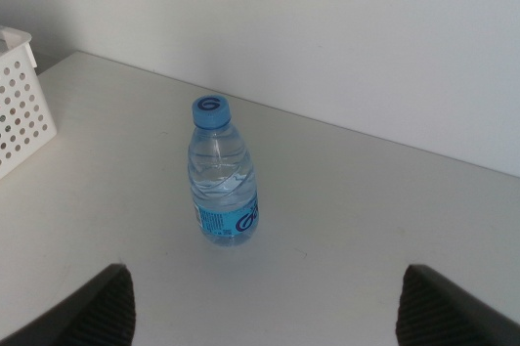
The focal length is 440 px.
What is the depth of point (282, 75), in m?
0.595
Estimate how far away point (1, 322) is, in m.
0.422
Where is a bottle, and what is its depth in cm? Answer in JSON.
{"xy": [221, 171], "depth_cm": 39.4}
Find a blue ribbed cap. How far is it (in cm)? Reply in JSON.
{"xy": [210, 107], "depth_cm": 36.7}
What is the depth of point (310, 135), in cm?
59.2
